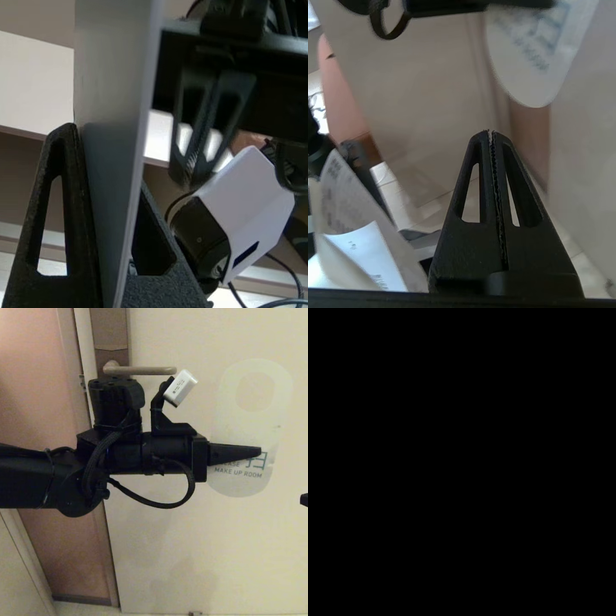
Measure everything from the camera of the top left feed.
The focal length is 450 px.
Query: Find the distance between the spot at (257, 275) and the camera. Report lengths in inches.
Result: 56
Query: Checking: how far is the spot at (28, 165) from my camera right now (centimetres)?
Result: 139
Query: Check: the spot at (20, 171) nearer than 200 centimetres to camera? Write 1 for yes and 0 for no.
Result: 1
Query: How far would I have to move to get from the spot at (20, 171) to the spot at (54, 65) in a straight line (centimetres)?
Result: 36
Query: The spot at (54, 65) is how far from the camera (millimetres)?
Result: 1252
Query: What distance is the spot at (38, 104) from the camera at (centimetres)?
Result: 106
